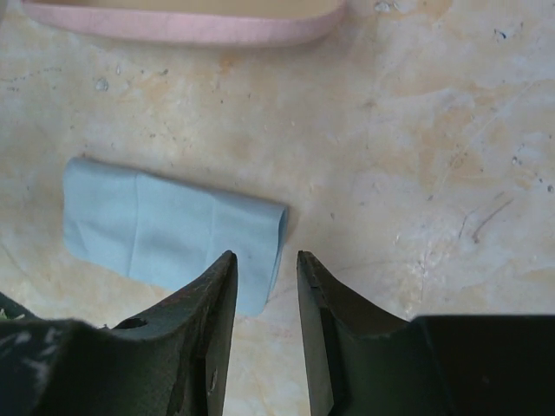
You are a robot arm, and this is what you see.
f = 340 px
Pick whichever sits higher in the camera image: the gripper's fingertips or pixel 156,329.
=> The gripper's fingertips
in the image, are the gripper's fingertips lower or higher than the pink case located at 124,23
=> Lower
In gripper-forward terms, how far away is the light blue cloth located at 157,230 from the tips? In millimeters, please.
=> 45 millimeters
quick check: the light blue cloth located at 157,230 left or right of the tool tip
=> Left
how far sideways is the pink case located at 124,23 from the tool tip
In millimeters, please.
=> 64 millimeters to the left
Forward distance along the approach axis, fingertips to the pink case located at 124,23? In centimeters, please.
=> 8.0 centimeters
